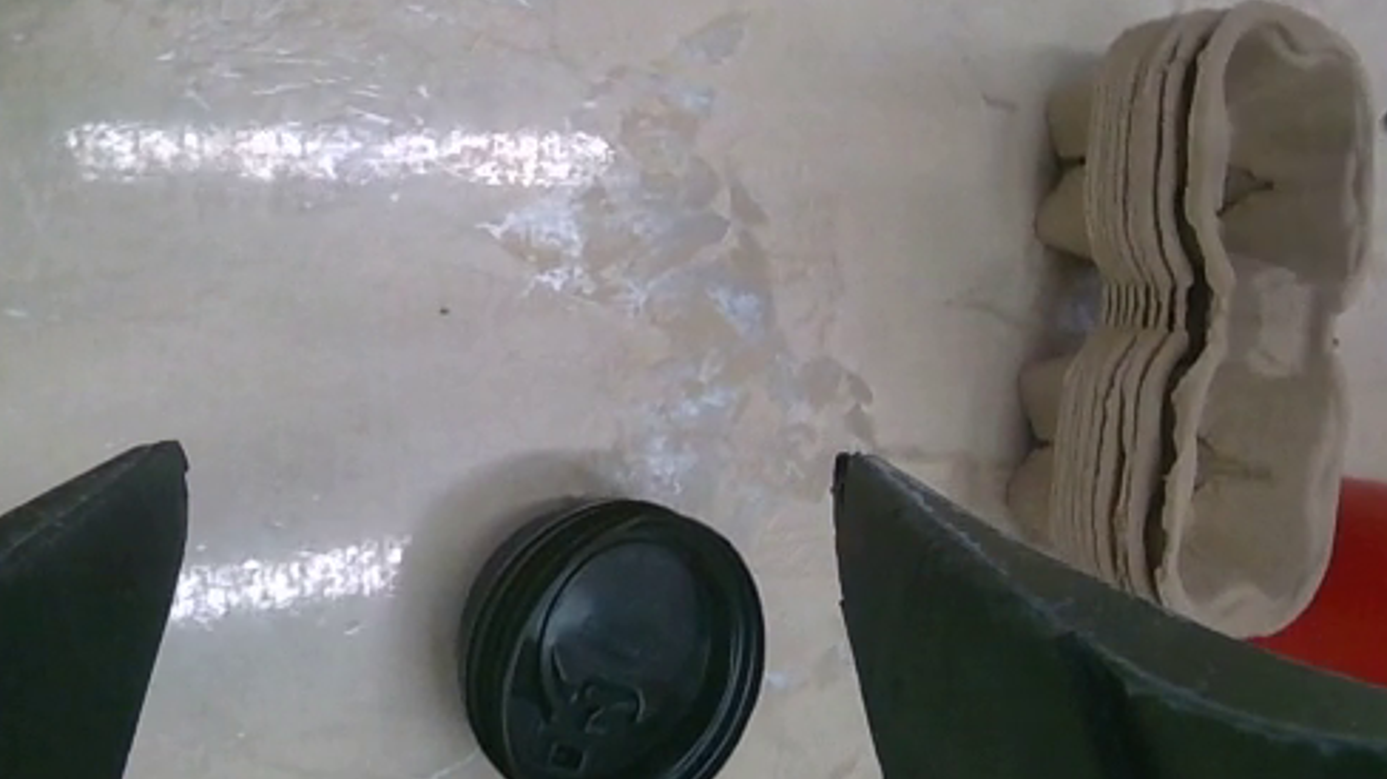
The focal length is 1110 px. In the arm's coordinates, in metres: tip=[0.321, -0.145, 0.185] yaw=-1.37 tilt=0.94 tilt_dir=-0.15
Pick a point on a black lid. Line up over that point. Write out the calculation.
Black lid: pixel (615, 621)
Where the gripper would land: (262, 384)
Offset right in the image ≈ 0.097 m
Offset up in the image ≈ -0.070 m
Image right, in the arm's axes = (cos(yaw), sin(yaw)) = (cos(-1.37), sin(-1.37)) = (0.199, -0.980)
Image up, in the arm's axes = (-sin(yaw), cos(yaw)) = (0.980, 0.199)
Move = offset right × image right + offset up × image up = 0.097 × (0.199, -0.980) + (-0.070) × (0.980, 0.199) = (-0.049, -0.109) m
Target = tip + move = (0.321, -0.145) + (-0.049, -0.109) = (0.272, -0.254) m
Distance to move = √((-0.049)² + (-0.109)²) = 0.120 m
Lined up before the move (within 0.02 m)? 0.120 ≥ 0.02, so no
